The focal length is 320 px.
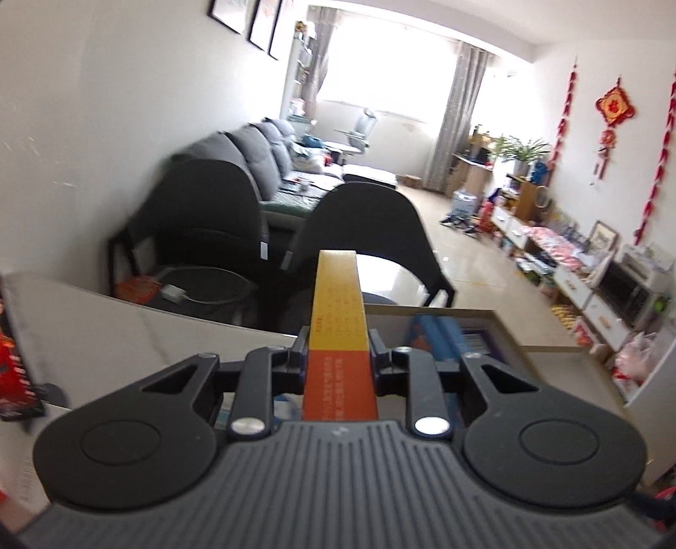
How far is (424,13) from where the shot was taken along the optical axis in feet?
8.771

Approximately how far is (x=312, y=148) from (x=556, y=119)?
104.51 inches

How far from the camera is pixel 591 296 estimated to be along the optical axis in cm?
169.1

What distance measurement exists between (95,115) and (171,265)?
2.081ft

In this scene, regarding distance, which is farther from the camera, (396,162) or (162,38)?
(396,162)

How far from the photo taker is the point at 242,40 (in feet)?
4.908

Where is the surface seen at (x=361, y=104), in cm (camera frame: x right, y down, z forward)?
(31.4, -231.0, 416.7)

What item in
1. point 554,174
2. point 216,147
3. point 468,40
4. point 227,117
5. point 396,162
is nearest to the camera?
point 216,147

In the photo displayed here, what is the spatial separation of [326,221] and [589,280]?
79.43 inches

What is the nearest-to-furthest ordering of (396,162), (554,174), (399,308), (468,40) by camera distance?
(399,308) → (554,174) → (468,40) → (396,162)

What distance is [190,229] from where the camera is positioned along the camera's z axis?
41.13 inches

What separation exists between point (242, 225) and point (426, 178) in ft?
13.464

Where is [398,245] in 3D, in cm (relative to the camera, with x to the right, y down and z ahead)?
(18.9, -5.8, 101.6)

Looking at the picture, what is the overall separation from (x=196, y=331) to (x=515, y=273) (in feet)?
9.534

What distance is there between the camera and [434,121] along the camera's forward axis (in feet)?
13.927

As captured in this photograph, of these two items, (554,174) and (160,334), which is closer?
(160,334)

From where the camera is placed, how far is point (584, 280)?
1806 millimetres

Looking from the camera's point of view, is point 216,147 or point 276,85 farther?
point 276,85

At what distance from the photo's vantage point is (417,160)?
4.582 meters

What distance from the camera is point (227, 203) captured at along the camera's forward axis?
39.08 inches

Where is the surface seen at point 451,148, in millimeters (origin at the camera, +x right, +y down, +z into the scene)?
(1698, -1745, 4367)

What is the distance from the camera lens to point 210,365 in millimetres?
82

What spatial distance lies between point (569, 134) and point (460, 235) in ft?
5.453
